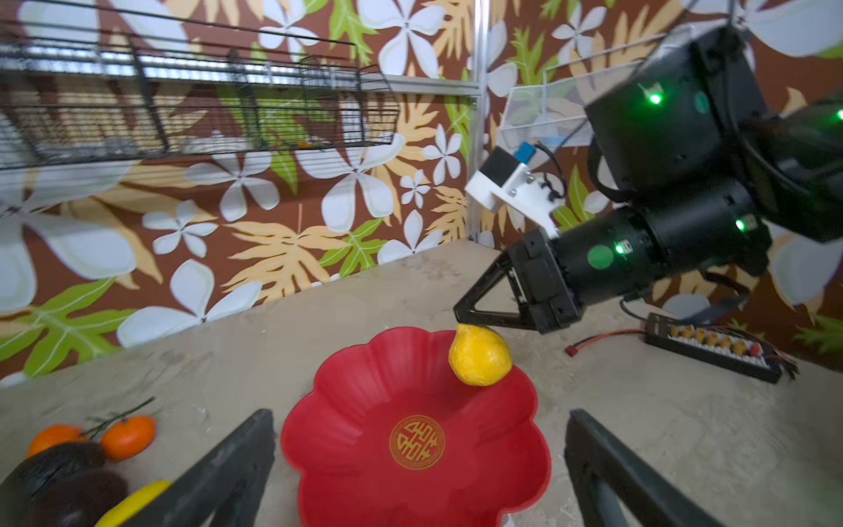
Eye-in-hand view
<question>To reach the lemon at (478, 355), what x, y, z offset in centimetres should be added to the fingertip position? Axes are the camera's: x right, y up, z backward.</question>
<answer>5.2, -2.7, -16.3</answer>
